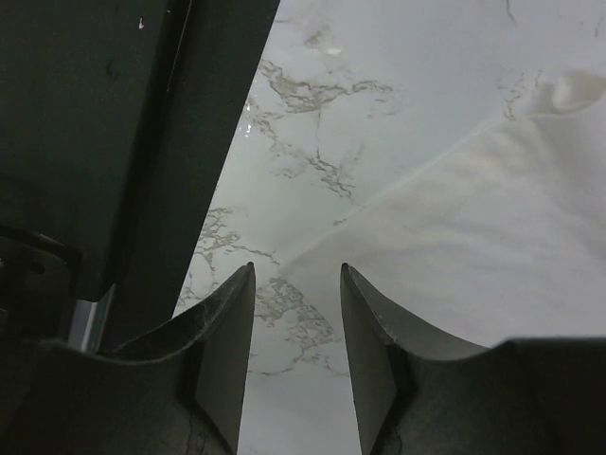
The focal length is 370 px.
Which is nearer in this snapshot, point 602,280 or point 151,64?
point 151,64

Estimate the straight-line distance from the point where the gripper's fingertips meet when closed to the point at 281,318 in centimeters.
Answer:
4.8

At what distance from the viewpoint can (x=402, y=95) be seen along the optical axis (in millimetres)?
149

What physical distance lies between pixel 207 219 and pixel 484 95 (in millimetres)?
129

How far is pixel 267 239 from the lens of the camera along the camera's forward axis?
173 mm

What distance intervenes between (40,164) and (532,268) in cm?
23.0

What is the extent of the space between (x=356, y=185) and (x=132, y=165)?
0.099m

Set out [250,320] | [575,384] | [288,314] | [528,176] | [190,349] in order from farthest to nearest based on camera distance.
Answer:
[288,314] > [528,176] > [250,320] > [190,349] > [575,384]

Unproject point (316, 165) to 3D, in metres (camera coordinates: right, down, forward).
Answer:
(0.007, -0.027, 0.160)

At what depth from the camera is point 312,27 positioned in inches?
5.54

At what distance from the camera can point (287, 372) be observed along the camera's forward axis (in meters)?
0.202

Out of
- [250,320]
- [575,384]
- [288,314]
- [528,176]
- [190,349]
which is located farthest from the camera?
[288,314]

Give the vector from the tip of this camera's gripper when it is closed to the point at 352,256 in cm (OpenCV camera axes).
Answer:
(2.6, -0.8, 2.6)

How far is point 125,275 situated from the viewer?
19.6 centimetres

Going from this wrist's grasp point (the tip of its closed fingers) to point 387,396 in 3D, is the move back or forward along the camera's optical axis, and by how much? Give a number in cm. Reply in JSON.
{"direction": "back", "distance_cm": 7.7}

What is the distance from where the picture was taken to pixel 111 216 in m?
0.170

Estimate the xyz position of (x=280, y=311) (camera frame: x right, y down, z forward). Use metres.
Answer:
(-0.010, 0.042, 0.187)

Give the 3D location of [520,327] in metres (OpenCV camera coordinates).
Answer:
(0.112, 0.051, 0.187)

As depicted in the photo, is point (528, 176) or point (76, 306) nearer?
point (528, 176)

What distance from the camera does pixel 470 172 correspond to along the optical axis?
159 mm

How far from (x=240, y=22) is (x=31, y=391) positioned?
14.4 cm

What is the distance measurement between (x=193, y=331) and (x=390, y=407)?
0.047 meters

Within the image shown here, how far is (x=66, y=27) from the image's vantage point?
14.0 cm

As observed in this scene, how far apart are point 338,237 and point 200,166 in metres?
0.070

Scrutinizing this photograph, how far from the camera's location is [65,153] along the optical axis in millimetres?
158

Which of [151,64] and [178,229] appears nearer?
[151,64]

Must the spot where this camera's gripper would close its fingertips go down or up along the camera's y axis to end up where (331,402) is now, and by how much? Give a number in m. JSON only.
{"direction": "down", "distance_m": 0.078}
